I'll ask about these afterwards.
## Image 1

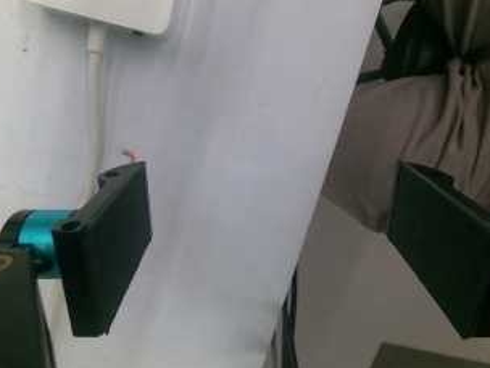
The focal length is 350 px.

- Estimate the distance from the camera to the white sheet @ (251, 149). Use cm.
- About 25.7 centimeters.
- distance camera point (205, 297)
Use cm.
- About 29.1 centimeters.
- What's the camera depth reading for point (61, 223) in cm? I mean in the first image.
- About 7.5 centimeters.
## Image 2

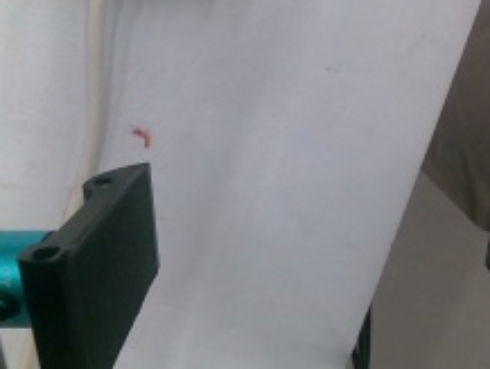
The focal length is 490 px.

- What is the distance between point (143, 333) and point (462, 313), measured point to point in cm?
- About 91.1 centimeters.
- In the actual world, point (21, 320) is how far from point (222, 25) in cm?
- About 18.6 centimeters.
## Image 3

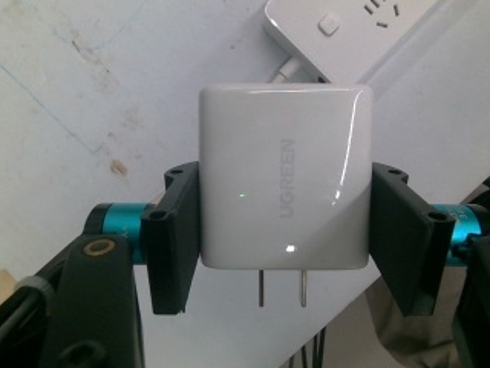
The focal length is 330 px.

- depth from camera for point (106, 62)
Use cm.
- About 27.5 centimeters.
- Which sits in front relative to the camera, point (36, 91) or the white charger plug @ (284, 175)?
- The white charger plug @ (284, 175).
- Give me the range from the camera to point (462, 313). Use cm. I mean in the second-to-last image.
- About 101.0 centimeters.
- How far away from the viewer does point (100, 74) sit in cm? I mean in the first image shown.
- About 23.1 centimeters.
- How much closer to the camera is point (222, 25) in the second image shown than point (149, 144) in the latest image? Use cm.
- 4.1 centimeters.
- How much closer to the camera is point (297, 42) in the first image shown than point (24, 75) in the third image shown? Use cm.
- 4.2 centimeters.
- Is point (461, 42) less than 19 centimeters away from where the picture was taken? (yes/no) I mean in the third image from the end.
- No.
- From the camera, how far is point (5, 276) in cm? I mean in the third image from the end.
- About 6.1 centimeters.
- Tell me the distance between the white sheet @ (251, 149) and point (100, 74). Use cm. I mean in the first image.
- About 11.5 centimeters.
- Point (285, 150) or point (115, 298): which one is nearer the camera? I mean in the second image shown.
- Point (115, 298).
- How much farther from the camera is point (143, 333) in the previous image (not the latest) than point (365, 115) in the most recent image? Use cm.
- 19.6 centimeters.
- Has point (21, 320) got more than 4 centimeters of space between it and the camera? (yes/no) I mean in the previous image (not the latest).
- Yes.
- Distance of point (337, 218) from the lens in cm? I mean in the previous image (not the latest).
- About 26.7 centimeters.
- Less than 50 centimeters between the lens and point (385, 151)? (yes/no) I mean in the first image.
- Yes.
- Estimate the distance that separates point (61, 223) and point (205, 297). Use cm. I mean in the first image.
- About 23.2 centimeters.
